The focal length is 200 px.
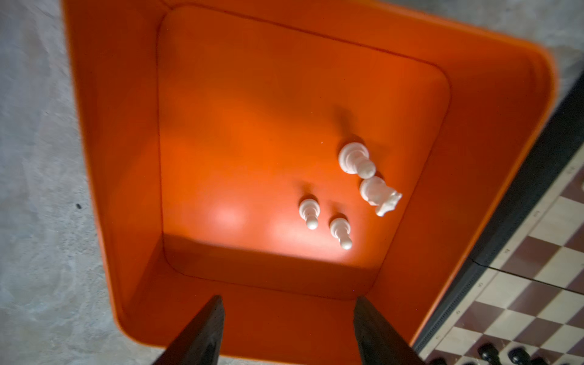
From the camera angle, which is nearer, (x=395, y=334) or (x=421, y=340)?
(x=395, y=334)

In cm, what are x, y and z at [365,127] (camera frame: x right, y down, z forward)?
(5.1, -3.7, 13.5)

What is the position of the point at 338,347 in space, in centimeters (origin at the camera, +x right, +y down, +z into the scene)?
(3.6, 10.7, 14.8)

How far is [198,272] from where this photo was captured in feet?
0.584

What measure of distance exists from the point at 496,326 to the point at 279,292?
19.6cm

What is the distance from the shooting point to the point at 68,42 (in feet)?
0.233

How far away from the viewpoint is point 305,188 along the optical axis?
0.151 meters

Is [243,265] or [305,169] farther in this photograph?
[243,265]

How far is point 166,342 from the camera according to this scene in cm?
12.9

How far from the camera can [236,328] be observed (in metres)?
0.143

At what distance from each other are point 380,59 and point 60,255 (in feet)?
0.938

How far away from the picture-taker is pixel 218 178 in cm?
14.8

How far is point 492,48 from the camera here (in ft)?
0.252

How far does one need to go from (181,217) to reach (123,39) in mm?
108

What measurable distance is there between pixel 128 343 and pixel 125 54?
0.863 feet

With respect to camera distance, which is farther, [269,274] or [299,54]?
[269,274]

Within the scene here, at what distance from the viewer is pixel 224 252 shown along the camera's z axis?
171 mm
